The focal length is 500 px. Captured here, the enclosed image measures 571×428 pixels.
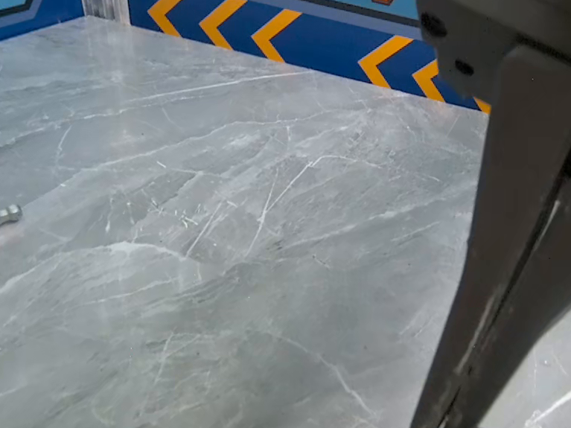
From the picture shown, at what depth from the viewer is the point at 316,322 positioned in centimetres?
34.1

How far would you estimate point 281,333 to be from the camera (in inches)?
13.20

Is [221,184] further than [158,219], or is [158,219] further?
[221,184]

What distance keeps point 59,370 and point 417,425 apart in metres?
0.263

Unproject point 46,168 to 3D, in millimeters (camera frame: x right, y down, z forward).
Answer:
(-180, -37, 479)

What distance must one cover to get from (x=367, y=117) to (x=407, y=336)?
303 millimetres

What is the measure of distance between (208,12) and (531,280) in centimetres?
76.7

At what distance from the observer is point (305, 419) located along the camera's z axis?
288 millimetres

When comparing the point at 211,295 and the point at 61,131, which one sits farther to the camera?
the point at 61,131

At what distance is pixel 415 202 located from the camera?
444mm

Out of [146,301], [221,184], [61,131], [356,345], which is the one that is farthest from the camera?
[61,131]

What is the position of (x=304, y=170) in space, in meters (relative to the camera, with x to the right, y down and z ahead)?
(0.021, -0.039, 0.486)

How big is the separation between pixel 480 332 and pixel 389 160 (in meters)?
0.417

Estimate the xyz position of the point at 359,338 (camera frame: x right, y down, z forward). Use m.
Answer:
(0.049, 0.074, 0.329)

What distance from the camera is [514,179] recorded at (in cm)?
9.4

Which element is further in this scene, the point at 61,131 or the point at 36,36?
the point at 36,36

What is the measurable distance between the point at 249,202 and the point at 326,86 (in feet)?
0.821

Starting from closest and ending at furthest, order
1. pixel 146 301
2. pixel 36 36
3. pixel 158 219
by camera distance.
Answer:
pixel 146 301 < pixel 158 219 < pixel 36 36

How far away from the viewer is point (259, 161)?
49.4cm

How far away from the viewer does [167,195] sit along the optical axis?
0.450 m

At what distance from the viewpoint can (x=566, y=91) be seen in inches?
3.44

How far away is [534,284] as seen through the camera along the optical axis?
0.092 meters

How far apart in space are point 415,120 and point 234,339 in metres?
0.345
